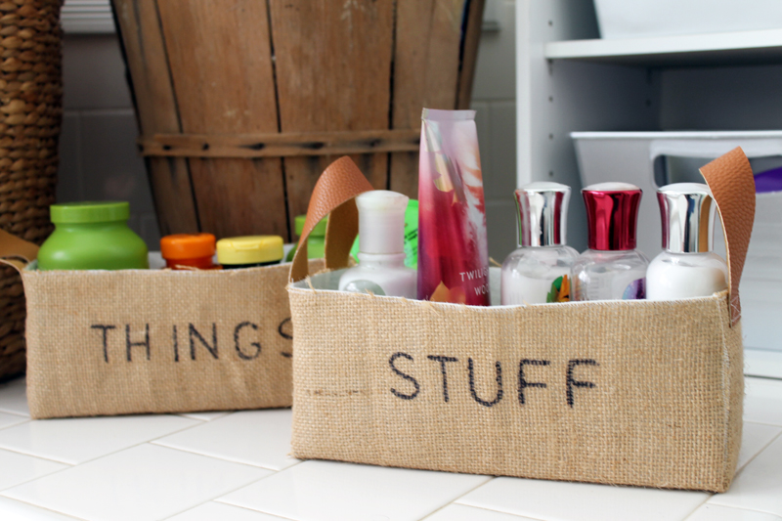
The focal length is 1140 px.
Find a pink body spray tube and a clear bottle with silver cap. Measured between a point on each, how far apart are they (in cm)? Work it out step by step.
Pink body spray tube: pixel (452, 210), depth ≈ 83.9 cm
Clear bottle with silver cap: pixel (540, 247), depth ≈ 84.5 cm
Gap in the image plane ≈ 7.1 cm
Depth gap = 84.5 - 83.9 = 0.6 cm
Distance = √(gap in the image plane² + depth gap²) = √(7.1² + 0.6²) = 7.1 cm
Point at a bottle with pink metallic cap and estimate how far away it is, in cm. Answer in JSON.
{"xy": [611, 245], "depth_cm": 82.7}
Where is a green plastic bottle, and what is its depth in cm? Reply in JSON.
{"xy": [92, 238], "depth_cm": 97.5}
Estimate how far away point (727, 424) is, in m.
0.768
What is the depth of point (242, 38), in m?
1.077
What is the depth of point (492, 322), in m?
0.789
